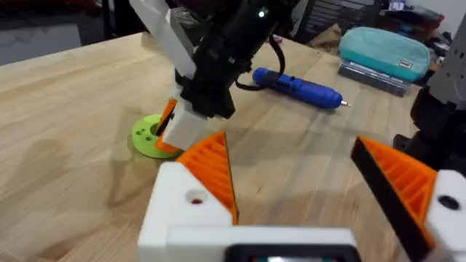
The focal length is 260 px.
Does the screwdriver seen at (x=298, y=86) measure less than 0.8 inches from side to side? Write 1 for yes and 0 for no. 0
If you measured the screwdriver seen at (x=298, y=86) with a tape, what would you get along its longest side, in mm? 209 millimeters
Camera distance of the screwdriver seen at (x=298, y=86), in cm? 58.4 centimeters
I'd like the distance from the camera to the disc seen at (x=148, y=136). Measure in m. 0.386 meters
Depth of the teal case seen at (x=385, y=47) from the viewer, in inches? 29.1 inches
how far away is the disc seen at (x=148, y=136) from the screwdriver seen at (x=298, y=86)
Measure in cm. 35.2 centimeters
